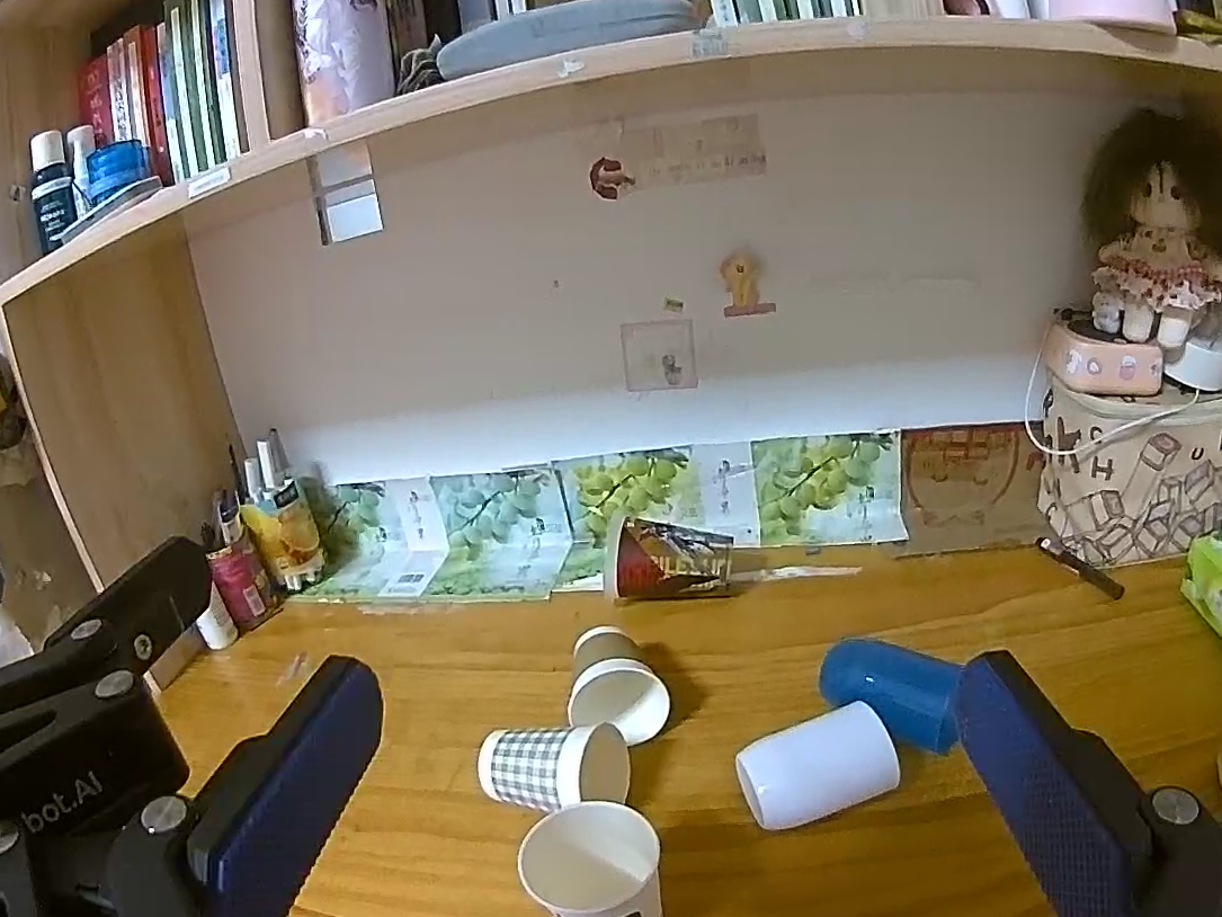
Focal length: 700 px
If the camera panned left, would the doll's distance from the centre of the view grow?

Yes

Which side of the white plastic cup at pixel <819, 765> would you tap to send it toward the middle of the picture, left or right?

Right

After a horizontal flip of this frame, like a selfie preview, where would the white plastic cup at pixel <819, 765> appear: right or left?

Left

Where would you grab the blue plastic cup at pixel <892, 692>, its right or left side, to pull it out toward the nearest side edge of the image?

Right

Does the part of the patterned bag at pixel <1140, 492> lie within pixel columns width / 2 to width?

Yes

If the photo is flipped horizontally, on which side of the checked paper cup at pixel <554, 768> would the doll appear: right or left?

Left

